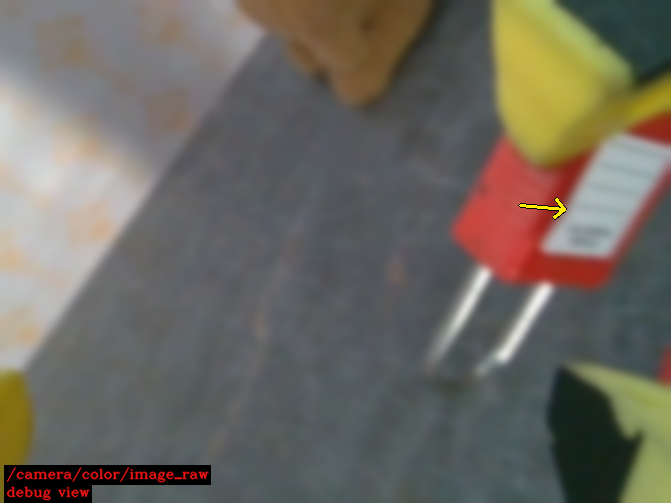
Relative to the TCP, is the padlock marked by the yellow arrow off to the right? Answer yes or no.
yes
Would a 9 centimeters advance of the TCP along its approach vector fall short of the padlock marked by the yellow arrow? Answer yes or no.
no
